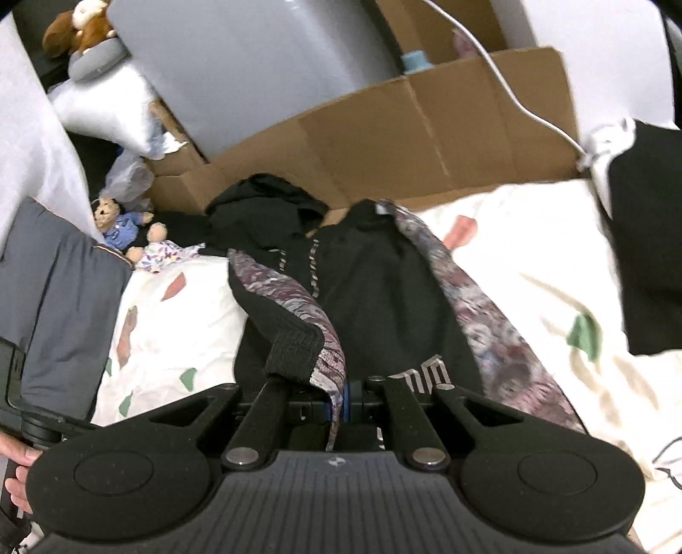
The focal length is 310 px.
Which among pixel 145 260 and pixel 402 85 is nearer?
pixel 402 85

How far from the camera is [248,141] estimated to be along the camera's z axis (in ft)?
1.98

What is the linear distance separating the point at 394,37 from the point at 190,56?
18.49 inches

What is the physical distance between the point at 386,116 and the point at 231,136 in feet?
1.30

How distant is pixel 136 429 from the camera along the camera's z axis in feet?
0.19

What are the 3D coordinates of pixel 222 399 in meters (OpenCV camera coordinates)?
(-0.031, 0.030, 0.079)

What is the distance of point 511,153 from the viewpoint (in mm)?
399

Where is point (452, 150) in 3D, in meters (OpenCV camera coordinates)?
(0.181, -0.219, 0.445)

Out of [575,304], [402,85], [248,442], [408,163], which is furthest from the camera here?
[408,163]

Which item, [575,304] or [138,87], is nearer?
[575,304]

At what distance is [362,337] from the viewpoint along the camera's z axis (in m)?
0.37

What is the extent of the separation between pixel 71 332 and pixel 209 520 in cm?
82.4

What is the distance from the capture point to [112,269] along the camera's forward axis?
2.192ft

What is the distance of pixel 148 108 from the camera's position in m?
0.59

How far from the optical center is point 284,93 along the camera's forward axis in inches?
20.86

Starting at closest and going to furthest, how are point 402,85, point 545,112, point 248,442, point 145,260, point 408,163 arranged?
point 248,442
point 545,112
point 402,85
point 408,163
point 145,260

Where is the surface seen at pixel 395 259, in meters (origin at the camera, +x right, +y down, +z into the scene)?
(0.077, -0.040, 0.423)

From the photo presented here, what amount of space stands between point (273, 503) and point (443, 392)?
59 mm

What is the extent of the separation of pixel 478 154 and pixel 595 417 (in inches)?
15.79

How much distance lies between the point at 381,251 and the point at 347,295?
84 millimetres

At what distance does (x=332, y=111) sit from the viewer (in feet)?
1.54

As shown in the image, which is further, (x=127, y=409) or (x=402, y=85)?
(x=127, y=409)

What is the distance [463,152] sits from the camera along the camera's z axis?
43.9cm
